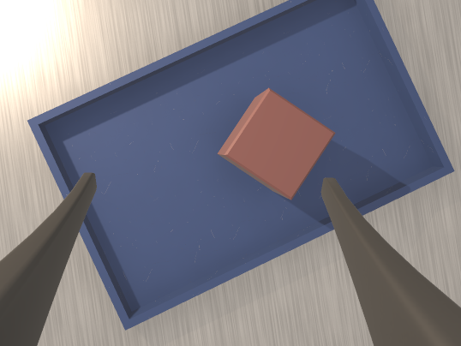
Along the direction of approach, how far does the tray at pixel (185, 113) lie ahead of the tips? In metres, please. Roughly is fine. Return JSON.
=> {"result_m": 0.17}
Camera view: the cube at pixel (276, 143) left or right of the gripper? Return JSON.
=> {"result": "right"}
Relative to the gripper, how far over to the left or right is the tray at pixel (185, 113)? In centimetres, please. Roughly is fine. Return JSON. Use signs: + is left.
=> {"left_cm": 2}
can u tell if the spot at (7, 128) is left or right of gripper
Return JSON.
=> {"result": "left"}
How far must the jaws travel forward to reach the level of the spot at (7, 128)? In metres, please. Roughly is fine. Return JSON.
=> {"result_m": 0.16}
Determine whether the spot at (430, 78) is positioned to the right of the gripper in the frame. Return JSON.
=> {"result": true}
